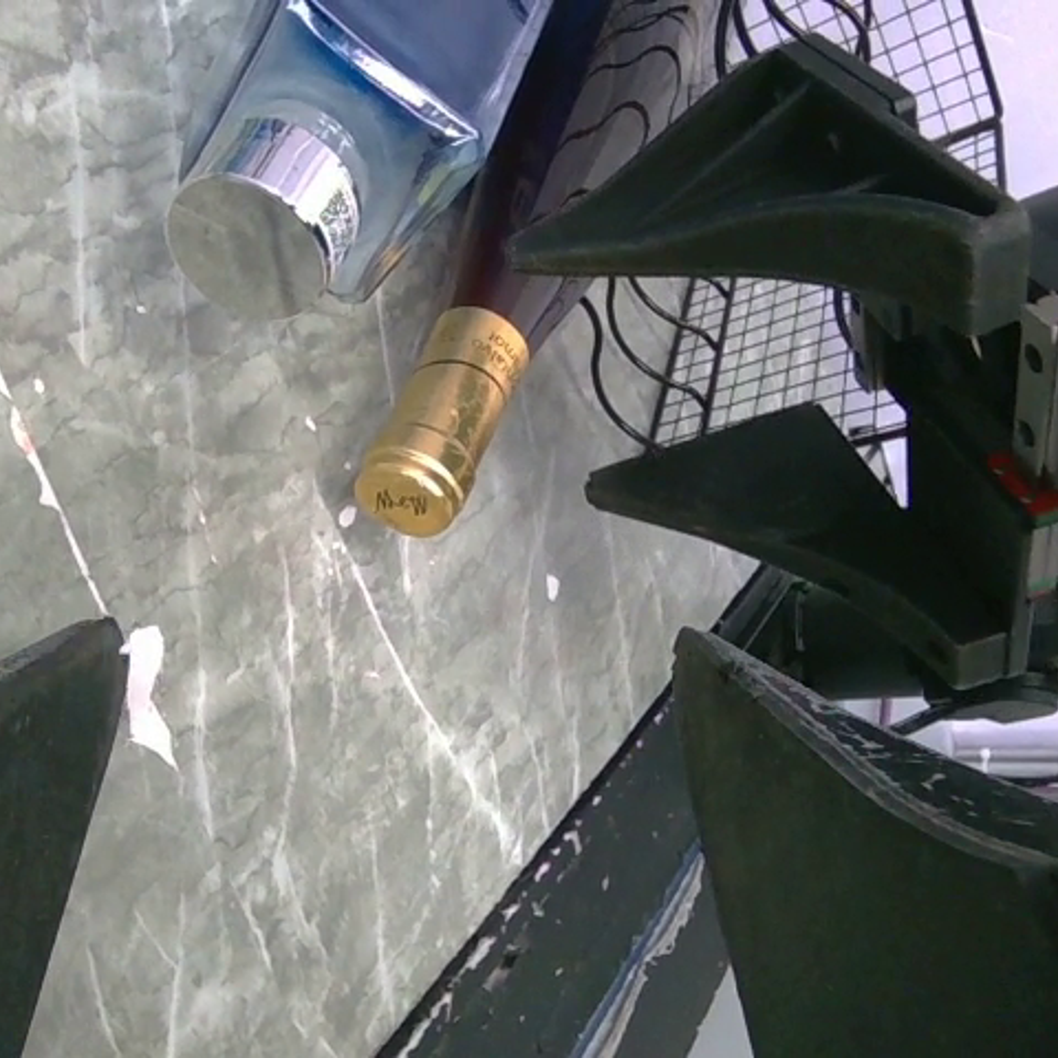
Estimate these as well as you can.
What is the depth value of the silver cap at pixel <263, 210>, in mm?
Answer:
Roughly 179 mm.
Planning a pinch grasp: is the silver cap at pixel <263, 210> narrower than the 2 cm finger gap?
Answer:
no
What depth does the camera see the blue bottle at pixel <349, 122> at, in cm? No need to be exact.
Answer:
19 cm.
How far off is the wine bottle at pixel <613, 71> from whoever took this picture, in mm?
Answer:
The camera is 326 mm from the wine bottle at pixel <613, 71>.
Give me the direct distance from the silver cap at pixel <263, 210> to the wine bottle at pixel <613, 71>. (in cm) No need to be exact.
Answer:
About 20 cm, straight-line.
